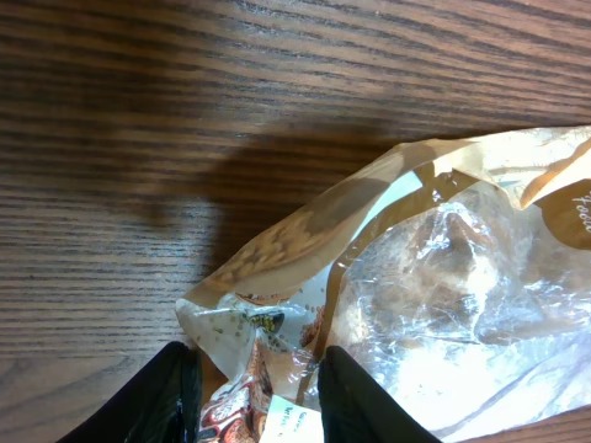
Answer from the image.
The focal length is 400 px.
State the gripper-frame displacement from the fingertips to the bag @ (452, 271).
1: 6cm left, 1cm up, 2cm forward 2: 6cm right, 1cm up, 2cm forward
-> 2
